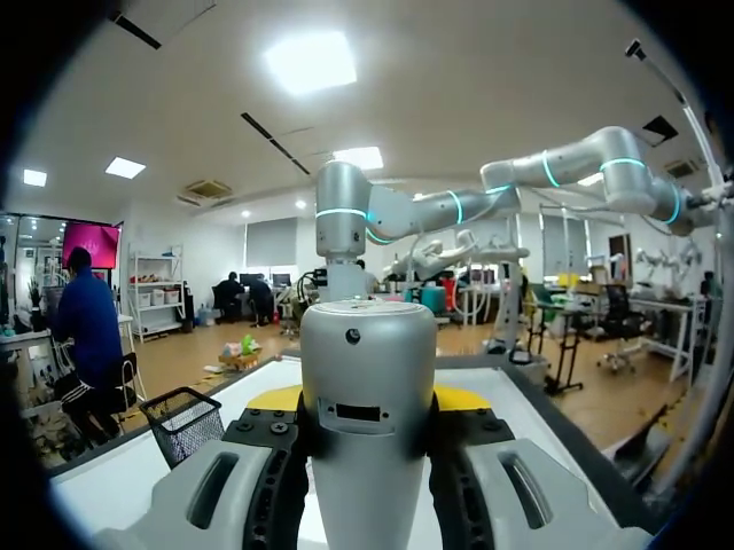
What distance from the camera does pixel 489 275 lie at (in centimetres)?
438.4

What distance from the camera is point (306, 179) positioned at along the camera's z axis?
143.46 inches

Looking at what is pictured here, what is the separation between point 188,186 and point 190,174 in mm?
506

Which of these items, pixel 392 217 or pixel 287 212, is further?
pixel 287 212

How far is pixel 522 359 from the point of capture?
1.638 meters

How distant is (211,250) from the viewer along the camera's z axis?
180.33 inches

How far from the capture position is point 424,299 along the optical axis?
4.915 feet

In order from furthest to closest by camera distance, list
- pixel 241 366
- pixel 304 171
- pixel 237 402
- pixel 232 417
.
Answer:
pixel 304 171 > pixel 241 366 > pixel 237 402 > pixel 232 417

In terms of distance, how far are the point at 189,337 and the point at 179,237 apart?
2.073 m

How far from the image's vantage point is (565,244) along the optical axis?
3.430 meters

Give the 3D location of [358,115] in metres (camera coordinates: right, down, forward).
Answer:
(-0.149, -1.729, 2.053)

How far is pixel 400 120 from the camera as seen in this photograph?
7.096 ft

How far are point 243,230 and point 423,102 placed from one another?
5.237 meters

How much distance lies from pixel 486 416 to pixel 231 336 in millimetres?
4444

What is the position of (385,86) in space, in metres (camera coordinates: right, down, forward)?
(0.113, -1.729, 1.607)

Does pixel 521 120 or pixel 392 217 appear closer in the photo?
pixel 392 217

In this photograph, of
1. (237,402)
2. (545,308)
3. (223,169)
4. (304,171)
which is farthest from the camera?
(304,171)

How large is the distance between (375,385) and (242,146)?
126.61 inches

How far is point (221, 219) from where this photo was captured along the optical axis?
4.635 meters

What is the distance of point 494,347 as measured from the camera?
203.4 cm

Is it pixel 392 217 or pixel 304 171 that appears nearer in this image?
pixel 392 217

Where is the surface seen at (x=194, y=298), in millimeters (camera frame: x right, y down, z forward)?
(-3776, 317, 4126)

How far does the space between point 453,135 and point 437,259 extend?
1899 millimetres
